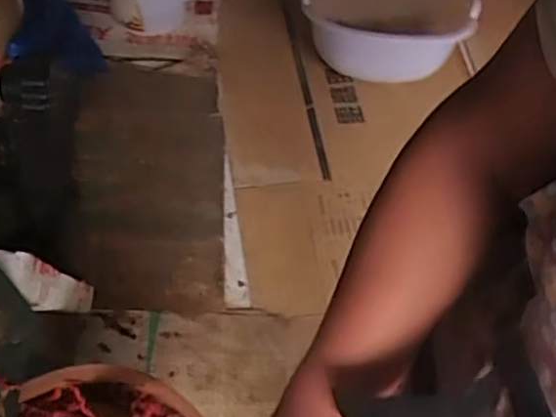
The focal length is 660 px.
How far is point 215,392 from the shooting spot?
1.214 meters

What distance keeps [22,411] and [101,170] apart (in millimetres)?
617

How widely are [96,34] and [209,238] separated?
61.4cm

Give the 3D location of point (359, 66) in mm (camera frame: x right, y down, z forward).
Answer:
(188, -332, 1555)

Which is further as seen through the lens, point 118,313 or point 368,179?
point 368,179

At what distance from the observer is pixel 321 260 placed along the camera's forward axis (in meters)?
1.426

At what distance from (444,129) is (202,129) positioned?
113.6 centimetres

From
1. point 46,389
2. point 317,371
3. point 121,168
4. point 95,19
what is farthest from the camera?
point 95,19

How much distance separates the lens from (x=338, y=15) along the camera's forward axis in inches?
63.16

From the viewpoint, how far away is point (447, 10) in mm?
1674

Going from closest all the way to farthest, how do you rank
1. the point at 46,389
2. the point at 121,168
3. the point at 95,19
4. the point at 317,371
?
1. the point at 317,371
2. the point at 46,389
3. the point at 121,168
4. the point at 95,19

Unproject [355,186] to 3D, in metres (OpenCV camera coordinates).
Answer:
(0.169, -0.052, 1.500)

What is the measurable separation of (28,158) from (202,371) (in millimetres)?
506

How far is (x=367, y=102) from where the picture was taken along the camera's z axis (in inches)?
62.95

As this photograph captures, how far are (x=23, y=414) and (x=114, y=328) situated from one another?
37.2 centimetres

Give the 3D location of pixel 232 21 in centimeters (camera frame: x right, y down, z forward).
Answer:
(-11.4, -46.9, 162.9)

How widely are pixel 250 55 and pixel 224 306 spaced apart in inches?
25.09

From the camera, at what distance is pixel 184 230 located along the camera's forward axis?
1.395 metres

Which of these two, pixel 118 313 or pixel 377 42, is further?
pixel 377 42

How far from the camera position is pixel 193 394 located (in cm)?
120.7

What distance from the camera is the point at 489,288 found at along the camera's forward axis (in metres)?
0.461

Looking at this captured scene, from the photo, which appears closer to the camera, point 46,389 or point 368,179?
point 46,389

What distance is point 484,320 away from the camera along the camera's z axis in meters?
0.464
